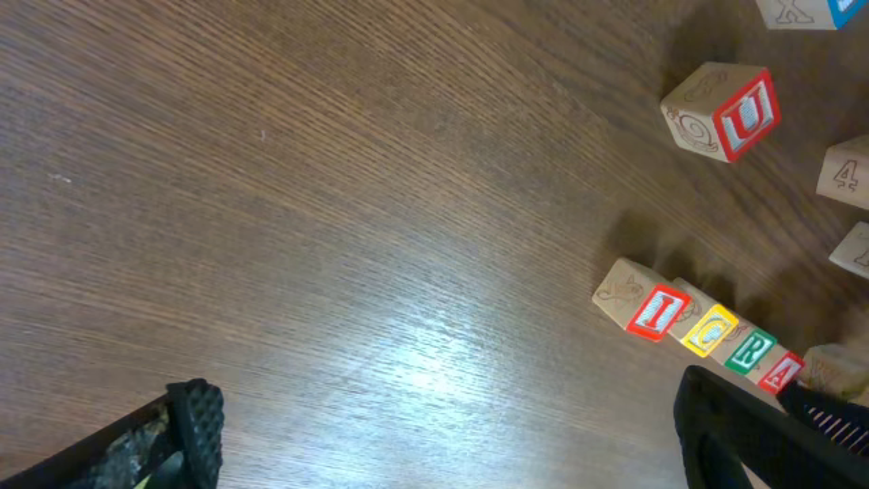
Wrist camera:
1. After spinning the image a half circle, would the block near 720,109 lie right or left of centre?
left
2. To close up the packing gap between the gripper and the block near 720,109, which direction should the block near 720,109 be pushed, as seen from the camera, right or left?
left
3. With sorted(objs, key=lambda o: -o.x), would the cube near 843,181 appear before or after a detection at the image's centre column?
before
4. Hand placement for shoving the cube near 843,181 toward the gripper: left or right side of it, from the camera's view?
right
